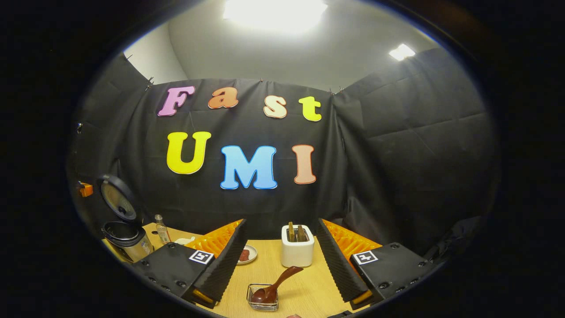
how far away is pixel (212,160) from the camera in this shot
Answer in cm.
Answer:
Its depth is about 87.1cm.
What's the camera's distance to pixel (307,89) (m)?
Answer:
1.302m or so.
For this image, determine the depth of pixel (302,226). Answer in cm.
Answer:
57.0cm or so.
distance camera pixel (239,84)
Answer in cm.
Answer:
107.6cm or so.
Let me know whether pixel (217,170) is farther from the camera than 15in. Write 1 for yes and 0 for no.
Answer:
1
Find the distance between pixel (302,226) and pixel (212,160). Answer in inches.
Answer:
They're about 28.2in apart.
